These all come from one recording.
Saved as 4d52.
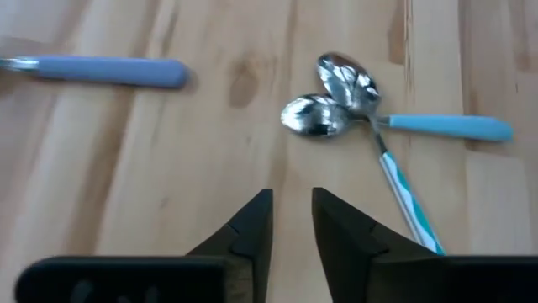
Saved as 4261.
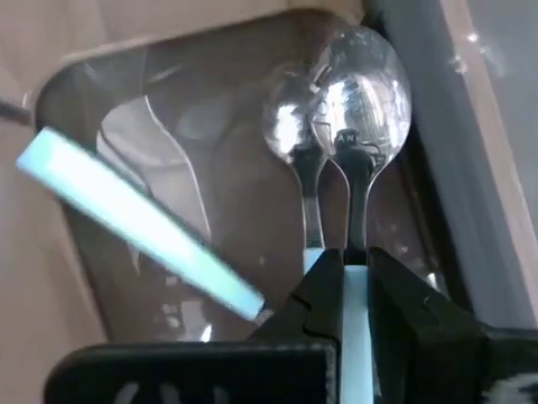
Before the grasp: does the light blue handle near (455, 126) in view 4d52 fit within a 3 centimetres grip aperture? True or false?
True
